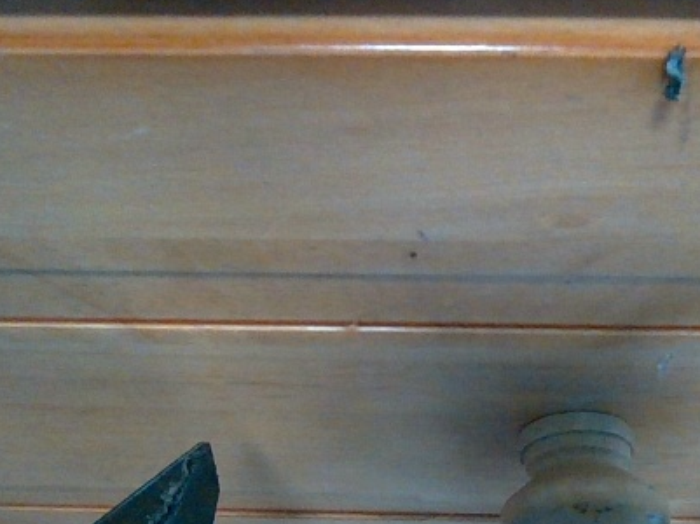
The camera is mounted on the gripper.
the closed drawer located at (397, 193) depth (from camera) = 70mm.
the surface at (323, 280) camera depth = 81mm.
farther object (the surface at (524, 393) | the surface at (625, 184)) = The surface at (524, 393).
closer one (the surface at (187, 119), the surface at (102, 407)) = The surface at (187, 119).
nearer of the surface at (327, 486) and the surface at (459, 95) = The surface at (459, 95).
